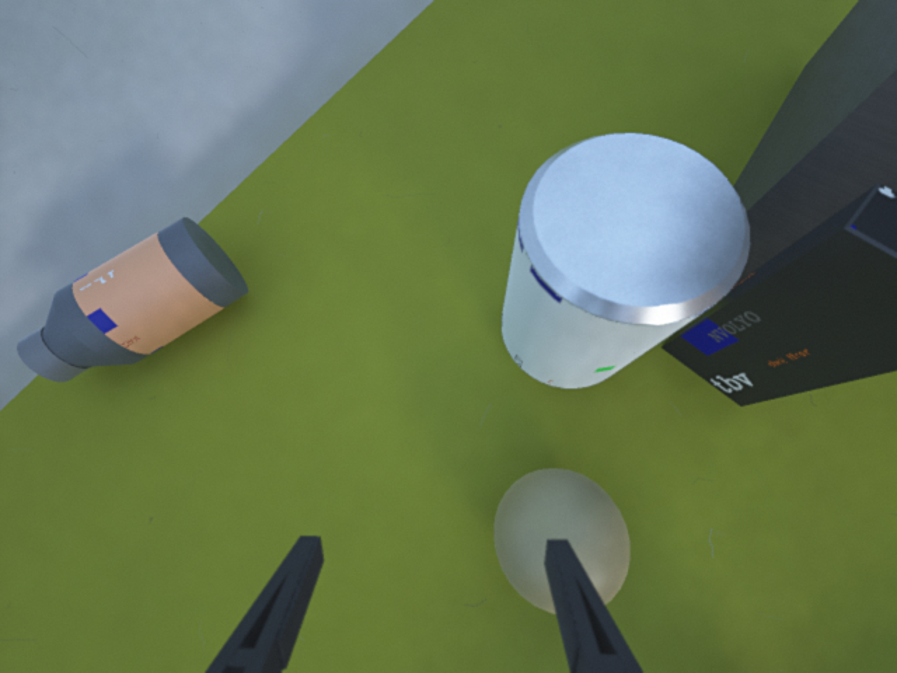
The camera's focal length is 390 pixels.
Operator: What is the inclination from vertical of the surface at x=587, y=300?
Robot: 45 degrees.
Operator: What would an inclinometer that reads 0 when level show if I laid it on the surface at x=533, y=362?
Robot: 90 degrees.
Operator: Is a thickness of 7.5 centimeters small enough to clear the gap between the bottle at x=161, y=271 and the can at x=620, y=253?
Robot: Yes.
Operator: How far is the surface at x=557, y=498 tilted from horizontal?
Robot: 38 degrees.
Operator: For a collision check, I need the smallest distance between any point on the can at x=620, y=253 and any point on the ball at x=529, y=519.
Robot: 4.3 centimeters.
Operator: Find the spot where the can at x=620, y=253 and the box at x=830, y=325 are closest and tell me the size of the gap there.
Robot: 1.7 centimeters.
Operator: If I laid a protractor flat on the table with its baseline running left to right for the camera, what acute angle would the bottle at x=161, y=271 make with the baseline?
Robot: 35 degrees.
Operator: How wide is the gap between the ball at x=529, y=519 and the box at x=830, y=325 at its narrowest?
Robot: 8.8 centimeters.
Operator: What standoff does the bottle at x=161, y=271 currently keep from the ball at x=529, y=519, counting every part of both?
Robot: 18.3 centimeters.
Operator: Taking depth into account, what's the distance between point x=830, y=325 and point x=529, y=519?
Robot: 12.8 centimeters.
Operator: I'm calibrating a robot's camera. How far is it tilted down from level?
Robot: 71 degrees.
